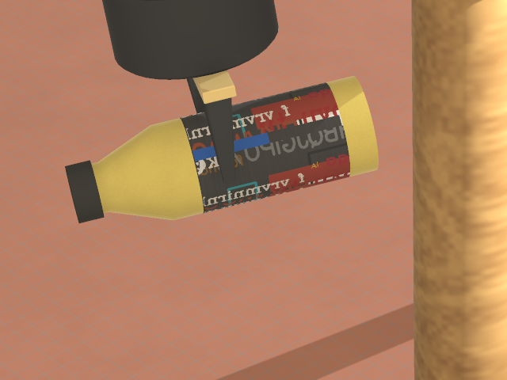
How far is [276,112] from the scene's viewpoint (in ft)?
3.447

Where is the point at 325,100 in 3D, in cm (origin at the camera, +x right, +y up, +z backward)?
(3.6, 4.5, -105.3)

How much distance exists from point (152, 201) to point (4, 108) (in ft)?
1.289

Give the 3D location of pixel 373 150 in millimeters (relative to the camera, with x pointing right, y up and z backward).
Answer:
(61, 20, -1055)

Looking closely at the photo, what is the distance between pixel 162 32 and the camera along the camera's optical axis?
99.0cm

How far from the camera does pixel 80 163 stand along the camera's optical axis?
1.056 m

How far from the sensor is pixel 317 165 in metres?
1.052

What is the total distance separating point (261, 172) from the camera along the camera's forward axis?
1.047m

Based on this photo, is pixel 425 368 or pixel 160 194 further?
pixel 160 194

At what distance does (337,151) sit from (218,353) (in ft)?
0.512

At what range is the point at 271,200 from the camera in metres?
1.290

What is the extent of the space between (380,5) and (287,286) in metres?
0.394

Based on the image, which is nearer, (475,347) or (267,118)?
(475,347)

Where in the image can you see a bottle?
(264, 156)

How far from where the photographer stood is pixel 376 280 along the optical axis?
1.203 meters

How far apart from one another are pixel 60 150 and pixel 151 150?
0.326 m

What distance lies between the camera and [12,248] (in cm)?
125.2

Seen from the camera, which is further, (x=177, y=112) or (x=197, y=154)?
(x=177, y=112)
